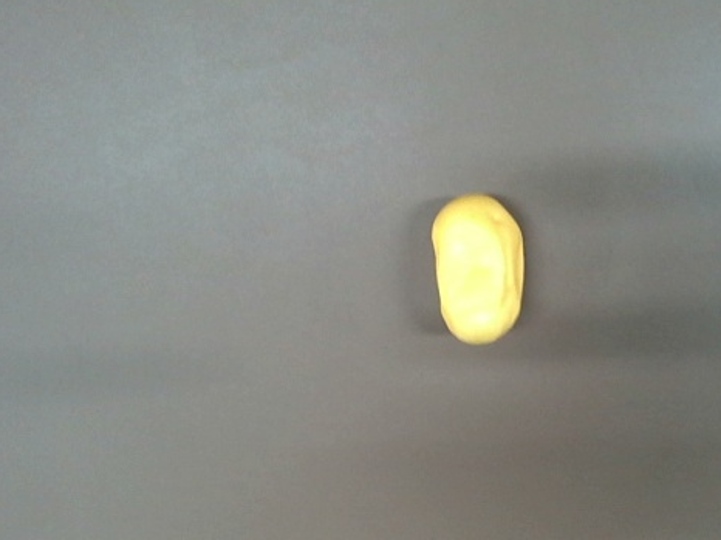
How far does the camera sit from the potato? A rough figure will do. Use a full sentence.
The estimated depth of the potato from the camera is 34 cm.
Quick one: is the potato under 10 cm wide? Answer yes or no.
Yes.
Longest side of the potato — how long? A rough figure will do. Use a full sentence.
In the real world, the longest dimension of the potato is about 9 cm.
